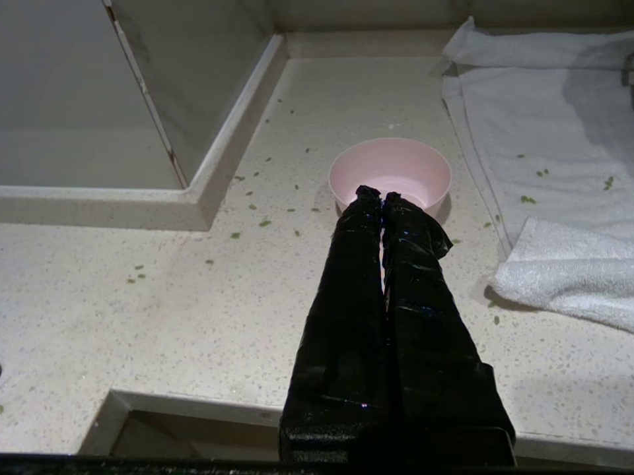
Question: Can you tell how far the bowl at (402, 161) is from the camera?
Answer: Around 456mm.

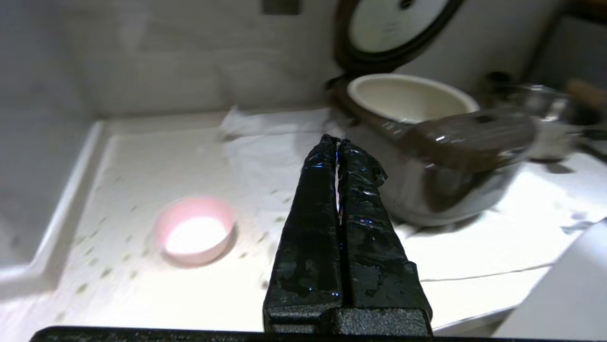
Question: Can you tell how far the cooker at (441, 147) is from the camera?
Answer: Around 418mm.

